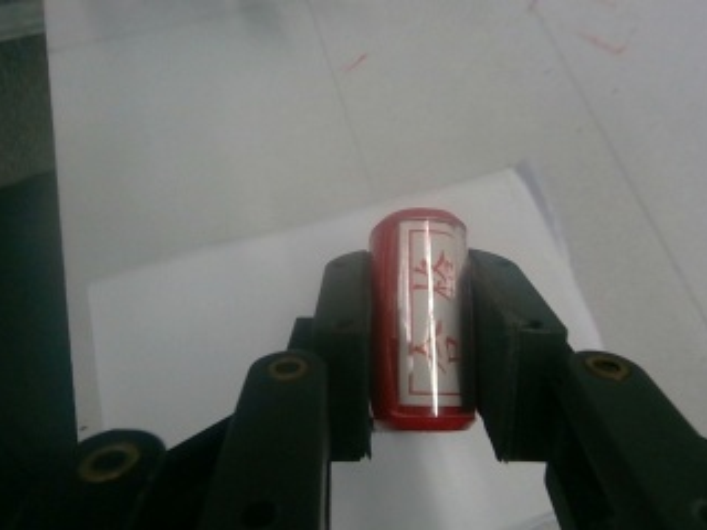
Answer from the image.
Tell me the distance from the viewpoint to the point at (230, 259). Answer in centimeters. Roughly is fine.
Approx. 16 centimeters
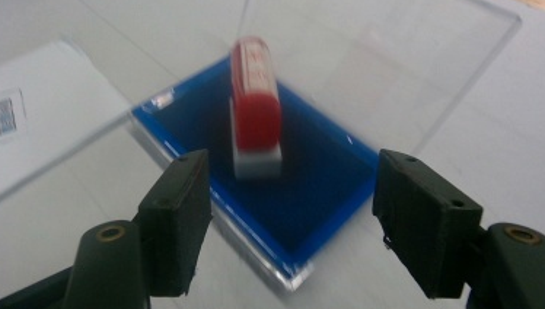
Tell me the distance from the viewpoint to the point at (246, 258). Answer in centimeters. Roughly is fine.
Approx. 15 centimeters
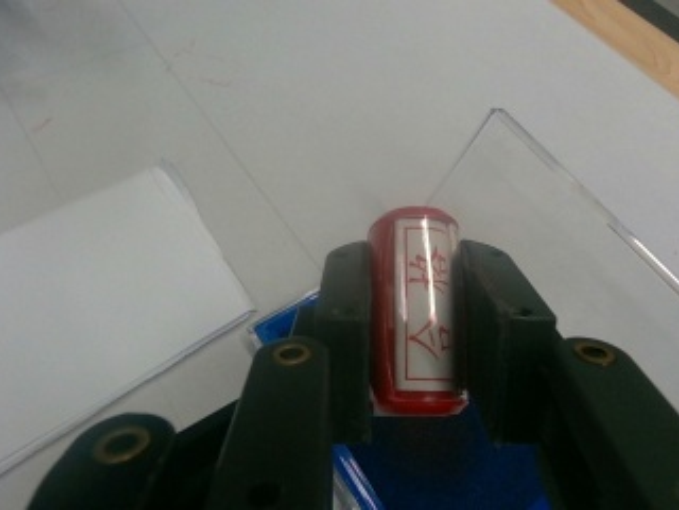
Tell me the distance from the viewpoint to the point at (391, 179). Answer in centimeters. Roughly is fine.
Approx. 27 centimeters
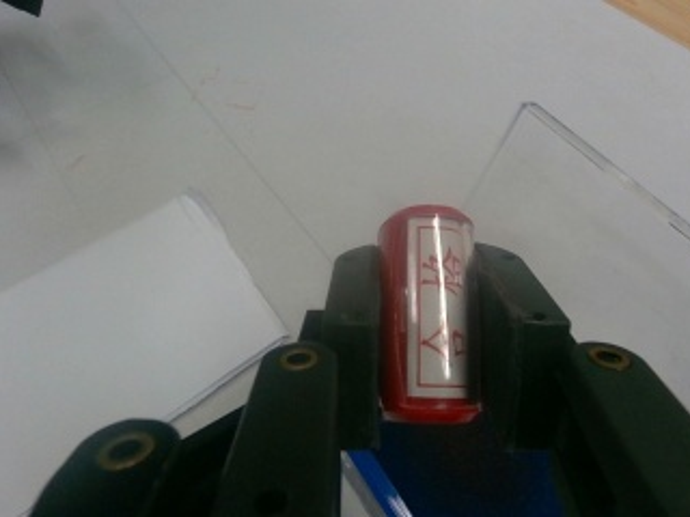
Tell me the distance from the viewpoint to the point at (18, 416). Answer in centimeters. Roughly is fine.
Approx. 21 centimeters
